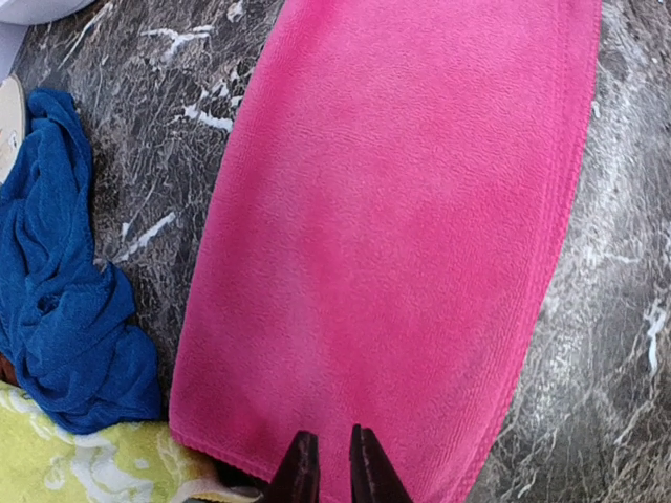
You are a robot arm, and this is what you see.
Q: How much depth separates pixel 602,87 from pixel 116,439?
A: Something like 2.1 inches.
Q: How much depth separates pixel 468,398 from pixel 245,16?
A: Something like 1.9 inches.
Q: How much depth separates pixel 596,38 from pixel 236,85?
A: Something like 2.3 inches.
